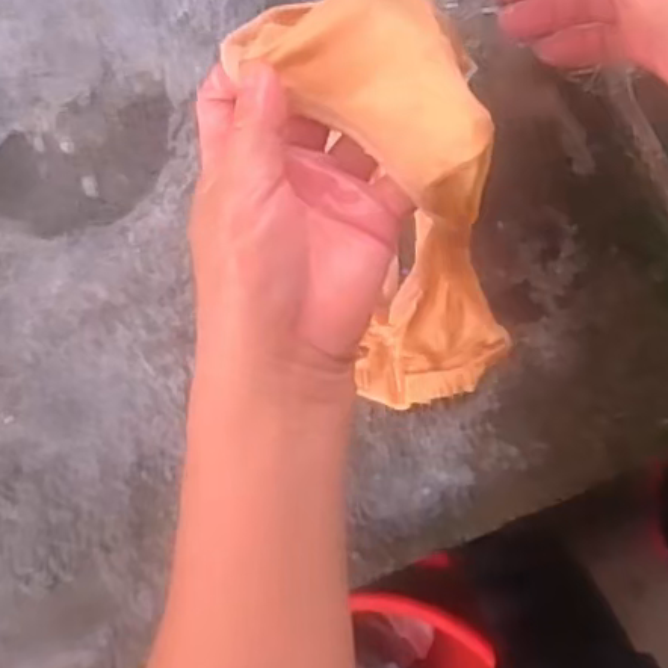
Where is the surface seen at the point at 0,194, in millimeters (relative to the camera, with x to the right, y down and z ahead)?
(-188, -81, 494)

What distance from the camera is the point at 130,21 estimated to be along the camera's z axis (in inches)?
18.29

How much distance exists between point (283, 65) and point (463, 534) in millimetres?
261

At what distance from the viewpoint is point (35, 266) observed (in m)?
0.490

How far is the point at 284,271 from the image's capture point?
30.7 centimetres

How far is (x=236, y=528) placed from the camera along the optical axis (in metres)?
0.309

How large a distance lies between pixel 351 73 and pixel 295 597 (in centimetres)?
18.4

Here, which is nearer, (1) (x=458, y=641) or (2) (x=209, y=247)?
(2) (x=209, y=247)

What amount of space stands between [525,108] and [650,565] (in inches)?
37.02

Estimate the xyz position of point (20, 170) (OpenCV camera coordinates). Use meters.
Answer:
(-0.176, -0.094, 0.486)

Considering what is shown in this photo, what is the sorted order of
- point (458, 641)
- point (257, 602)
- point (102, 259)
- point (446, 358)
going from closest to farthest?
point (257, 602) → point (446, 358) → point (102, 259) → point (458, 641)

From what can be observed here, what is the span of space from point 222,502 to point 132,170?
0.769 ft

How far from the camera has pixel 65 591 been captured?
1.637 feet

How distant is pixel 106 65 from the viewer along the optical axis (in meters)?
0.471

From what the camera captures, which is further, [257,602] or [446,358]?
[446,358]

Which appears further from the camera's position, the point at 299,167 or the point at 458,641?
the point at 458,641

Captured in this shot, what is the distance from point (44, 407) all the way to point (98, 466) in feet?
0.143

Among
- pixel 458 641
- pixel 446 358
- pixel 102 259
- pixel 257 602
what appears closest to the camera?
pixel 257 602

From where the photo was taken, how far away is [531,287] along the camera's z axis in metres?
0.434

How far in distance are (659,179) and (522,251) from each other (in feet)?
0.253

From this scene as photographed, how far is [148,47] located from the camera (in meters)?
0.464

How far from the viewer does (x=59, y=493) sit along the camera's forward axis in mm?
494

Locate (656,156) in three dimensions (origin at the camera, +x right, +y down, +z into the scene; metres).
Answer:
(0.156, -0.085, 0.398)
